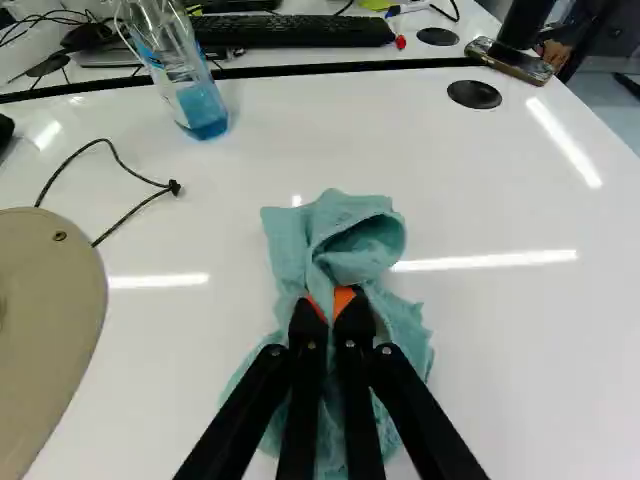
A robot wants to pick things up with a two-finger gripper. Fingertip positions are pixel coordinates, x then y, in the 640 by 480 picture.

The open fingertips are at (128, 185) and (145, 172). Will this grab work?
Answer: Yes

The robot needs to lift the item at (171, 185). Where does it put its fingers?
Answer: [[122, 180], [140, 168]]

